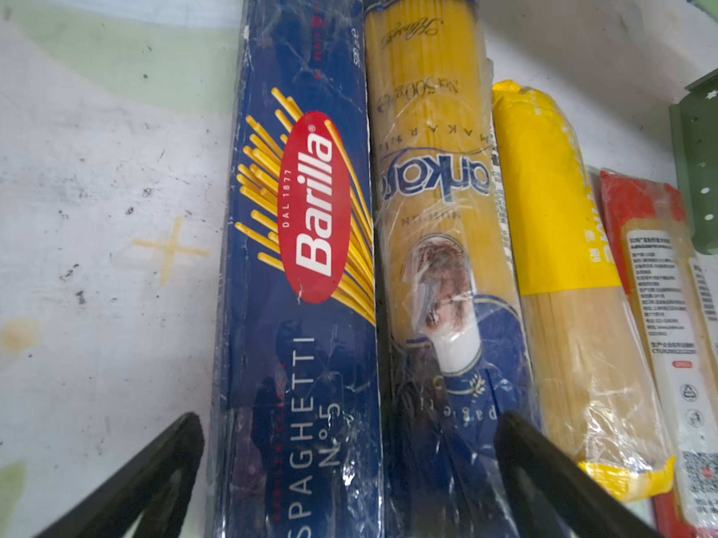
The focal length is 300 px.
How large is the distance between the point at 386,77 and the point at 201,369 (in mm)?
166

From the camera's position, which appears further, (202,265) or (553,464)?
(202,265)

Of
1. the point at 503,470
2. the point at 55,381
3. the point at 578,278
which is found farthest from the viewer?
the point at 578,278

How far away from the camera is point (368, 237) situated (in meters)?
0.139

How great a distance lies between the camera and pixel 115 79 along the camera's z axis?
5.90 inches

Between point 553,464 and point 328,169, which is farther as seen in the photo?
point 328,169

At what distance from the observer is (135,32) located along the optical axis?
158 millimetres

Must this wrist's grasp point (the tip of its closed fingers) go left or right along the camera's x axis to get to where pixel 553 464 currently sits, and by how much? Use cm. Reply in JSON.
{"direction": "right", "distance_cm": 5.2}

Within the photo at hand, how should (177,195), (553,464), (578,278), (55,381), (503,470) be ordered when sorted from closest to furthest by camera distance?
(553,464)
(503,470)
(55,381)
(177,195)
(578,278)

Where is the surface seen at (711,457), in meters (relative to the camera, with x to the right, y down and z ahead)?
(0.236, 0.118, 0.215)

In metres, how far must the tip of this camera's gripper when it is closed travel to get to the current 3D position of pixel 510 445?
0.051

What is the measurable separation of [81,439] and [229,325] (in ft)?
0.259

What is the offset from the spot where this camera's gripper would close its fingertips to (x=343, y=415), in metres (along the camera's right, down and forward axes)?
(-0.003, 0.005, 0.023)

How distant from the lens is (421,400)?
0.417 feet

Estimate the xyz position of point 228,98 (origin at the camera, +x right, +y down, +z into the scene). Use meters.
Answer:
(-0.076, -0.093, 0.170)

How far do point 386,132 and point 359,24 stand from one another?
6.4 centimetres

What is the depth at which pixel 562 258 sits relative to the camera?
0.202 meters

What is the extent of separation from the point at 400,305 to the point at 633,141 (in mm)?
358

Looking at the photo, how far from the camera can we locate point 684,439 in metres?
0.218

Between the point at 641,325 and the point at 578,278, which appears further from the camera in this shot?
the point at 641,325

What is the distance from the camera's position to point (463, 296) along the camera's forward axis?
133 millimetres

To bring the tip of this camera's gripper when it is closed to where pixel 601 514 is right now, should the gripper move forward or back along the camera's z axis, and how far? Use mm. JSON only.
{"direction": "back", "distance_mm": 31}

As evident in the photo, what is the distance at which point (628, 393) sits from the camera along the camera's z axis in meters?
0.190

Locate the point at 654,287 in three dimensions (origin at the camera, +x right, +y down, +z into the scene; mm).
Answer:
(226, 13, 239)

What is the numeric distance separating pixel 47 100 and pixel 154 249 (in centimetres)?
8.3

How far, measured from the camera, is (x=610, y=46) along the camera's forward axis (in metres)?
0.347

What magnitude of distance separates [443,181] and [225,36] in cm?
15.5
